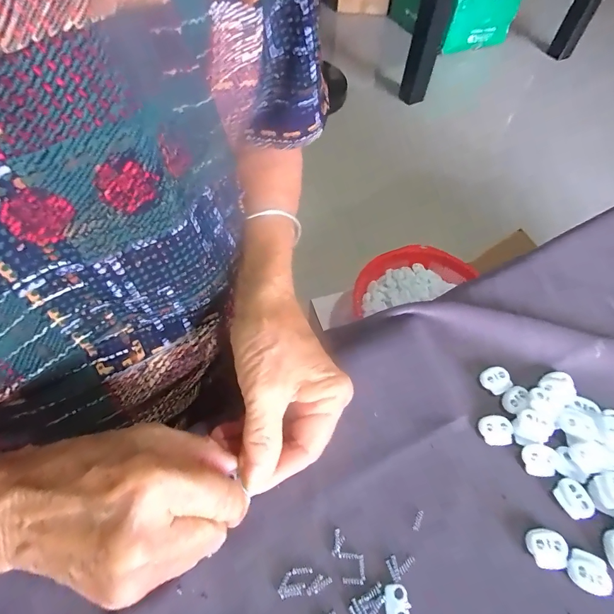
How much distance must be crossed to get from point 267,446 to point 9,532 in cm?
11.6

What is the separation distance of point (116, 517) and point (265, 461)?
0.241 ft

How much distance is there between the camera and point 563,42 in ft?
5.29

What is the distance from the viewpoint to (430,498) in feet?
0.76

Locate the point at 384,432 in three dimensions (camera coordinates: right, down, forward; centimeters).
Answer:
(5.3, 8.7, 25.3)

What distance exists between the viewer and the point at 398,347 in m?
0.29

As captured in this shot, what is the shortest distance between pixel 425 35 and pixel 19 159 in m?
1.49

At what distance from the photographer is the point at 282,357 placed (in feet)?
0.67

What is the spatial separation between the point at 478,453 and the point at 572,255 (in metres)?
0.22

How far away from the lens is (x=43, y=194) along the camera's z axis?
150mm

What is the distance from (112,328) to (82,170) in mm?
97

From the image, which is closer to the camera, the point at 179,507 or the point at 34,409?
the point at 179,507

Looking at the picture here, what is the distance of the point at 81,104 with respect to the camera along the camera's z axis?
13.9 centimetres

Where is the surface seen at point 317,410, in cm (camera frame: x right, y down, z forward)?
(0.6, 6.0, 21.3)

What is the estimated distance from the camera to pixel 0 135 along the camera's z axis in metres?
0.13

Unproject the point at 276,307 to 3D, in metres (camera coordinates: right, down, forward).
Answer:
(-0.018, 0.001, 0.216)

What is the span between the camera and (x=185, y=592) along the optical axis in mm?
197

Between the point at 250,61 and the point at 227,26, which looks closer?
the point at 227,26

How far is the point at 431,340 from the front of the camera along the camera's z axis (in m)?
0.29

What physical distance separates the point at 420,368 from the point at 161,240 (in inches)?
7.99

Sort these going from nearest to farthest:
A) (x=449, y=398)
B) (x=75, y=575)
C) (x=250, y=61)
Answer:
(x=75, y=575)
(x=250, y=61)
(x=449, y=398)

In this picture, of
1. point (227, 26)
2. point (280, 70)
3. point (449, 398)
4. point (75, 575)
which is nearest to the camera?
point (75, 575)

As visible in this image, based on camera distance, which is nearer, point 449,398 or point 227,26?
point 227,26
